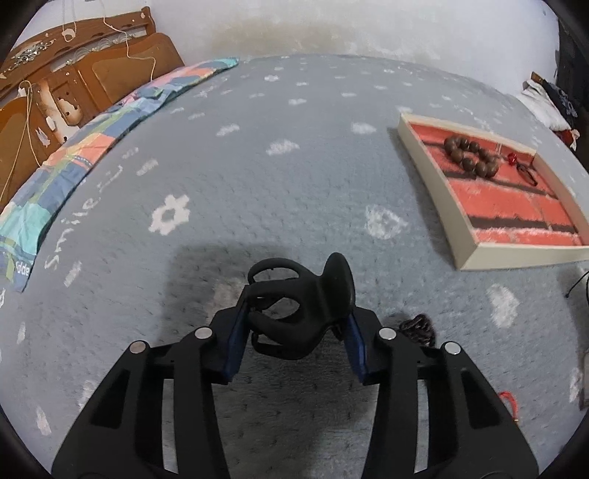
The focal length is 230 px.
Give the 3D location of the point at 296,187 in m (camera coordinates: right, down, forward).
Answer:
(0.002, -0.046, 0.219)

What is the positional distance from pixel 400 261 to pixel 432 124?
25.2cm

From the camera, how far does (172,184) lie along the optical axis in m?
0.245

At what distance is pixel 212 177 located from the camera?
243 mm

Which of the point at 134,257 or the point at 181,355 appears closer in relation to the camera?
the point at 181,355

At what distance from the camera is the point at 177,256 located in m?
0.174

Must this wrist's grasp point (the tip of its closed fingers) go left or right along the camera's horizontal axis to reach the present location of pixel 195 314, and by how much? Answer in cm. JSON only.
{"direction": "left", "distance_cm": 6.7}

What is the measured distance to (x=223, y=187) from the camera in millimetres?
229

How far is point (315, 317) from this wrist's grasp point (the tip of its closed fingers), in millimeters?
45

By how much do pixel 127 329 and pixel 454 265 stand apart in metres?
0.261

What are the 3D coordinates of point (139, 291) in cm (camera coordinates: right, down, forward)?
(-12.6, 4.6, 15.2)

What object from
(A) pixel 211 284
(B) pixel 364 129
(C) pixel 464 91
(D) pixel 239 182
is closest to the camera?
(A) pixel 211 284

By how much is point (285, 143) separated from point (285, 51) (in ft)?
3.944

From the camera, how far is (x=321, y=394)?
103 millimetres

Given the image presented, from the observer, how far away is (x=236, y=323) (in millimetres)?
82

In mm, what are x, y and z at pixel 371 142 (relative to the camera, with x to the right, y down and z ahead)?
(103, -123, 274)

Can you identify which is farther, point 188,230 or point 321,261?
point 188,230

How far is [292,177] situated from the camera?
230mm

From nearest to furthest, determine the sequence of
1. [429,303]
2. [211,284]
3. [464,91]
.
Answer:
1. [429,303]
2. [211,284]
3. [464,91]

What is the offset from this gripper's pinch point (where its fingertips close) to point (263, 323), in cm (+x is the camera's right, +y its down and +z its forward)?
(-1.3, 0.2, -4.1)

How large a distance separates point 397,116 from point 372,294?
34.4 cm

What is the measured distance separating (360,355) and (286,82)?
66.0cm

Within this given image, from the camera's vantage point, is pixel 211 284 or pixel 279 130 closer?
pixel 211 284

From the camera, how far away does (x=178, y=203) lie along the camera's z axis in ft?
0.717

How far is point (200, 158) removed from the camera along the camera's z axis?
0.278 meters

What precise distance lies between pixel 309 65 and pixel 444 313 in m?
0.943

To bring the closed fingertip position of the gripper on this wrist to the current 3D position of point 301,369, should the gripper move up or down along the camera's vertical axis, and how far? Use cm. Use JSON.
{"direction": "down", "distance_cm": 4.1}
